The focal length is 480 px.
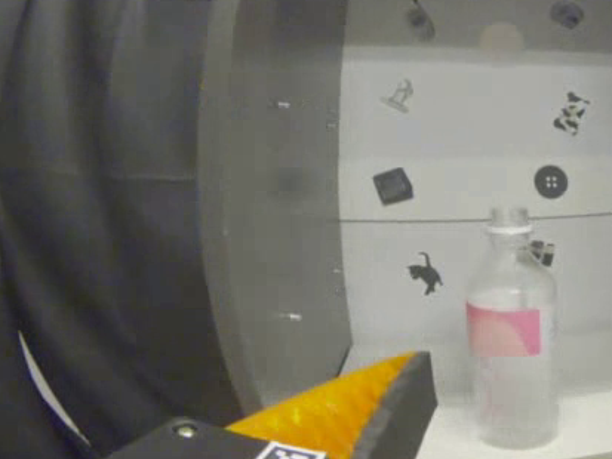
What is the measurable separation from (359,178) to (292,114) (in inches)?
7.59

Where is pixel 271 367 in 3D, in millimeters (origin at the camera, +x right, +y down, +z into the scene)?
(-32, 104, 310)

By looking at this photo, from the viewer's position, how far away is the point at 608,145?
0.459 m

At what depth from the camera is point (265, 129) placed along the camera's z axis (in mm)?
315

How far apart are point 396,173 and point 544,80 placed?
0.218 metres

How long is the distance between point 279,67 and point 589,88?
38.0 centimetres

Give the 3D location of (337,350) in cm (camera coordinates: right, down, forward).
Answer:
(2.2, 14.5, 49.9)

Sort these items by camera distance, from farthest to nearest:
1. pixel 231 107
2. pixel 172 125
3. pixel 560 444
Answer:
pixel 172 125
pixel 560 444
pixel 231 107

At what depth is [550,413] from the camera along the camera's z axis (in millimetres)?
304

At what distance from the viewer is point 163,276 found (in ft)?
2.709

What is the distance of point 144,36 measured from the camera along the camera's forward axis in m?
0.815

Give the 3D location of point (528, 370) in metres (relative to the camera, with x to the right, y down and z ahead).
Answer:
(0.136, 0.116, 0.288)

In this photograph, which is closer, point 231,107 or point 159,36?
point 231,107

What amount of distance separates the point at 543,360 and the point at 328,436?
230mm

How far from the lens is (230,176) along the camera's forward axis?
0.268 metres

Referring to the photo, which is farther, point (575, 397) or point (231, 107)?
point (575, 397)

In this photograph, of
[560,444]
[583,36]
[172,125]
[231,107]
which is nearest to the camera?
[231,107]

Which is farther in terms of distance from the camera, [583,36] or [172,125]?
[172,125]

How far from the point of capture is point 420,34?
0.506 meters

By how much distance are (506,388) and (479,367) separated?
0.082 ft

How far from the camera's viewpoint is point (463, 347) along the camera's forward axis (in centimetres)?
53.5

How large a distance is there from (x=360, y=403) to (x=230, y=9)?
227 mm

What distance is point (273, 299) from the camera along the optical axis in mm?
330
